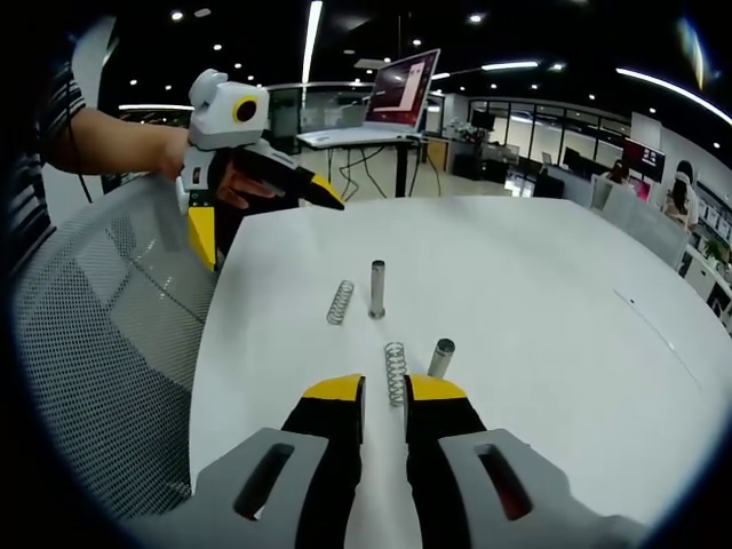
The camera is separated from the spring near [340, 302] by 241mm.
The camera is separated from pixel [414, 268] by 309mm.
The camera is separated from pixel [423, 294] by 265mm.
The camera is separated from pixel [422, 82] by 457mm.
